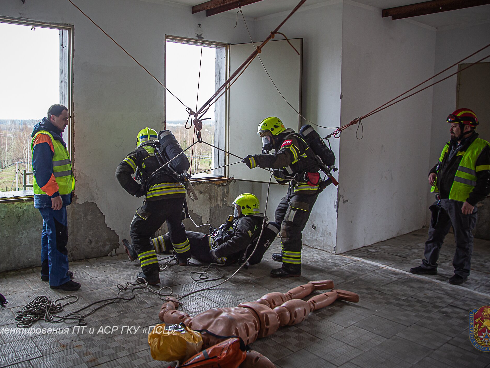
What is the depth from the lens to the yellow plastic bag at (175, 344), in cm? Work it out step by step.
Edge pixels: (148, 342), (202, 342)
Real span parallel to the image plane ≈ 34.4 cm
Span in pixels = 202 - 148 = 54 px
Focal length ≈ 390 px
Depth = focal length · real span / span in pixels = 390 · 34.4 / 54 = 248.4 cm
